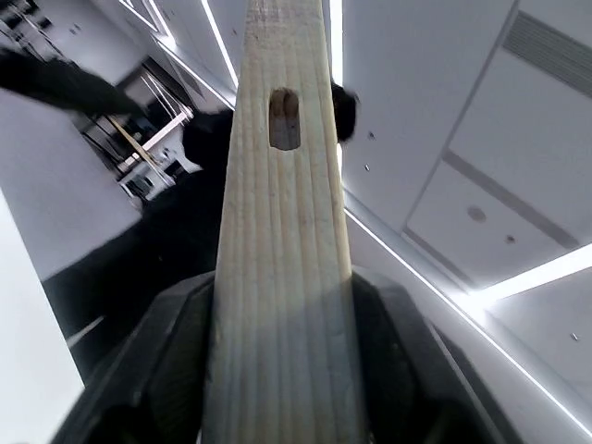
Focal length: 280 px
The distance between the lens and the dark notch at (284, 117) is 11.2 centimetres.
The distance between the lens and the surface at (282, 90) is 11.0 centimetres.
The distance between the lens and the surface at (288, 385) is 6.9 centimetres.
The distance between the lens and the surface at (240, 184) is 9.3 centimetres.
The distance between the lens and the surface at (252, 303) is 7.7 centimetres.
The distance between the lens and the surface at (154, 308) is 7.2 centimetres.
